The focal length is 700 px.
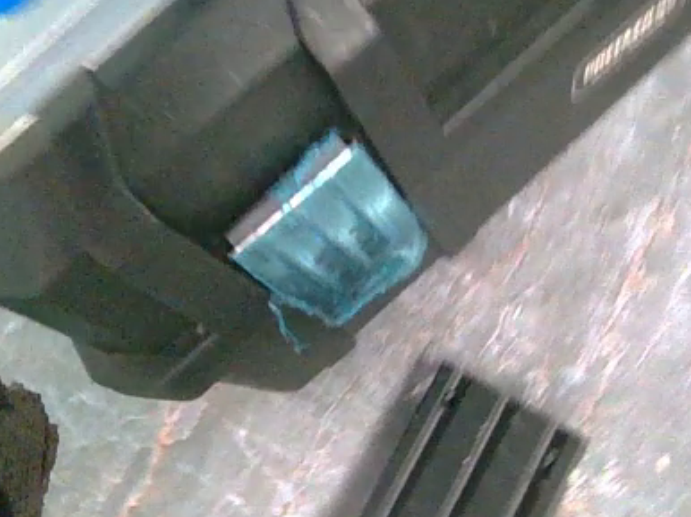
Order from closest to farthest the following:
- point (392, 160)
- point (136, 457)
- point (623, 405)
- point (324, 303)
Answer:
point (392, 160) → point (324, 303) → point (623, 405) → point (136, 457)

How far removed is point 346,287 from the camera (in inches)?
9.10

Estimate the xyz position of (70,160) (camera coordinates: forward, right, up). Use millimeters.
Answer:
(162, -63, 23)

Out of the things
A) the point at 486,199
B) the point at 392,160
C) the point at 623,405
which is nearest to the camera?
the point at 392,160

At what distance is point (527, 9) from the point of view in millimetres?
204

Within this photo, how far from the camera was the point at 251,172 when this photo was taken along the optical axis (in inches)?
7.17

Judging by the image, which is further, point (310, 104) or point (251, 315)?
point (251, 315)

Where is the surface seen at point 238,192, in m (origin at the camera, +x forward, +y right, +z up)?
(0.184, -0.028, 0.017)

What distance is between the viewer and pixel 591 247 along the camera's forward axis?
28.6cm

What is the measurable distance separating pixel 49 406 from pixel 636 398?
27.6cm

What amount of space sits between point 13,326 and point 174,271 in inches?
9.76

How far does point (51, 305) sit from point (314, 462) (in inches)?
6.28

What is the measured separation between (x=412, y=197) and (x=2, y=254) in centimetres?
12.0

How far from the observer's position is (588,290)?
281 millimetres

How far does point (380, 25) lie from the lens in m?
0.17

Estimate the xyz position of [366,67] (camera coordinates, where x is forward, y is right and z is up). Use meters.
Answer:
(0.171, 0.005, 0.048)

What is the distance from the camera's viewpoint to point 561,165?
0.992 feet

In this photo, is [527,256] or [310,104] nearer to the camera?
[310,104]

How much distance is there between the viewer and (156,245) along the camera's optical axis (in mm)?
171

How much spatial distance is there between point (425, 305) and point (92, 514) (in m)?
0.18

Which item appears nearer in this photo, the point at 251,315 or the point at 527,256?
the point at 251,315

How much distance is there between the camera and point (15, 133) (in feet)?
0.54

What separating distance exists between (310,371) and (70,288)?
13.9 cm
